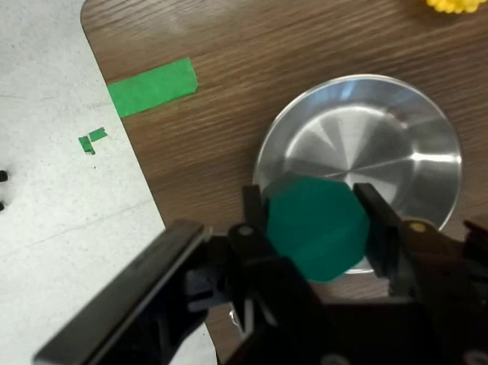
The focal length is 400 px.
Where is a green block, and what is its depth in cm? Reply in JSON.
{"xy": [318, 230], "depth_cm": 15.5}
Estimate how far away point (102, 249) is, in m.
1.086
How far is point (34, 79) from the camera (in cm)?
96.2
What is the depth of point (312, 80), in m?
0.277
